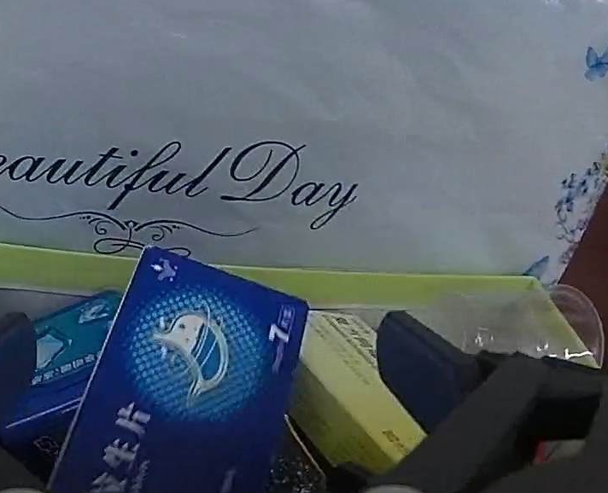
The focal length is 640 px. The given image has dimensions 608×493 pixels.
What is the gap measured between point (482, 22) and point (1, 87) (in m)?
0.181

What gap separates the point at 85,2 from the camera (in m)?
0.180

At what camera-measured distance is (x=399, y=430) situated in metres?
0.210

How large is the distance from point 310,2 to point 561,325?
0.672 ft

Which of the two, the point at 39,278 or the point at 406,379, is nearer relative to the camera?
the point at 406,379

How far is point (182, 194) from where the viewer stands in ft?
0.766

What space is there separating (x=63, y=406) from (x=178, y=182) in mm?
91

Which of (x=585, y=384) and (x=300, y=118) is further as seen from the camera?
(x=300, y=118)

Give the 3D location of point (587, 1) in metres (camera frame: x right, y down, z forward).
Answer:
(0.128, -0.102, 0.244)

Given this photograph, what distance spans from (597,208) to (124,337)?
278 mm

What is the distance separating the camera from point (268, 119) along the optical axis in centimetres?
22.7

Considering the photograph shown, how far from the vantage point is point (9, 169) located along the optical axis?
205 millimetres

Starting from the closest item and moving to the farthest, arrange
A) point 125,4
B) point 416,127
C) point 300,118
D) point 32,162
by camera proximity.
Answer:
point 125,4, point 32,162, point 300,118, point 416,127

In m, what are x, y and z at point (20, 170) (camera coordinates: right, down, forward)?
(-0.099, -0.026, 0.206)

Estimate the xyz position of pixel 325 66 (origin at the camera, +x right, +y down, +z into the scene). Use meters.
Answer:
(0.009, -0.064, 0.222)

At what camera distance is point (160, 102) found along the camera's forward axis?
0.209m

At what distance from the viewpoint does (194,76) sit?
0.680 ft

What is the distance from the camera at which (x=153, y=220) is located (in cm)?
23.8

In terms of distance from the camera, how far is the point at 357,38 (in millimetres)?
219

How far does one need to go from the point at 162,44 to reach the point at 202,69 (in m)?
0.017

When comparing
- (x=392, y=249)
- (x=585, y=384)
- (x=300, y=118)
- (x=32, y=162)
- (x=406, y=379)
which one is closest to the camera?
(x=585, y=384)

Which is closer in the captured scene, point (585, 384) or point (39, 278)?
point (585, 384)

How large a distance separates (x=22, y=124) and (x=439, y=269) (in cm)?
20.1
